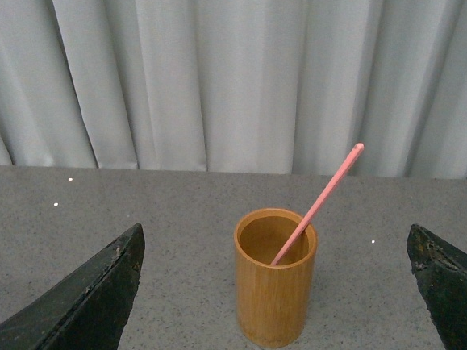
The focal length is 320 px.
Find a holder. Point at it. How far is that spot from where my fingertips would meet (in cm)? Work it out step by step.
Where the fingertips would meet: pixel (268, 232), depth ≈ 10.0 cm
Holder: pixel (275, 278), depth ≈ 28.4 cm
Ahead = object depth − fingertip depth = 28.4 − 10.0 = 18.4 cm
Right of the fingertips ≈ 2.1 cm
Down from the fingertips ≈ 8.2 cm
Distance = √(ahead² + right² + down²) = √(18.4² + 2.1² + 8.2²) = 20.3 cm
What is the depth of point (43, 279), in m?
0.418
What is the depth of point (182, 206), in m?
0.543
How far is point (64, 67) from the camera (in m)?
0.553
